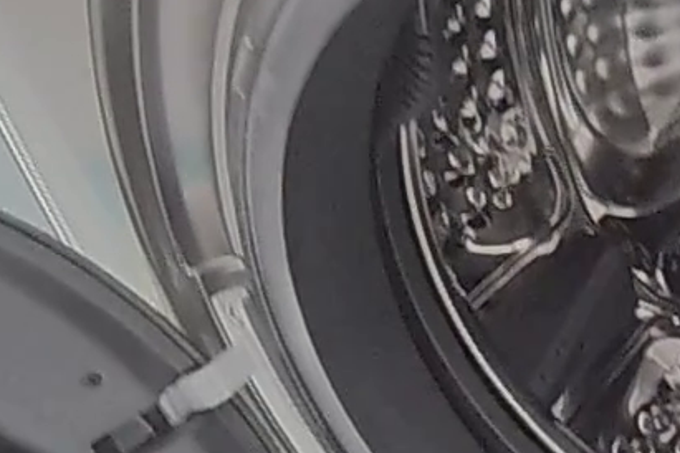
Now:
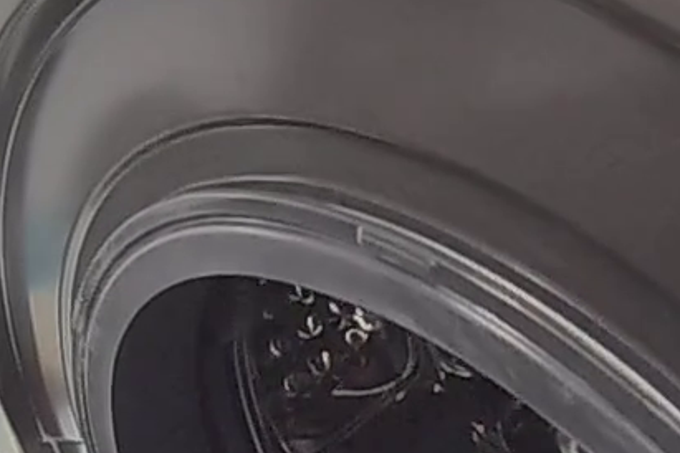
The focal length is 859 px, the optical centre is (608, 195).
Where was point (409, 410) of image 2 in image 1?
[568, 247]
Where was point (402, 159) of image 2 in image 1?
out of view
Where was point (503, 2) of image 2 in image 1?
out of view
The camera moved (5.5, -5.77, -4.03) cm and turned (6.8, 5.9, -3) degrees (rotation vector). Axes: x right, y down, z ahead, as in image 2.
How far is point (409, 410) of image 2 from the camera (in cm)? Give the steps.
In image 1: (568, 247)
Lens distortion: too large to triangulate
Estimated depth ≈ 61.4 cm
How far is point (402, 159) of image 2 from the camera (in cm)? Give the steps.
In image 1: out of view, so can't triangulate
Estimated depth ≈ 18.1 cm
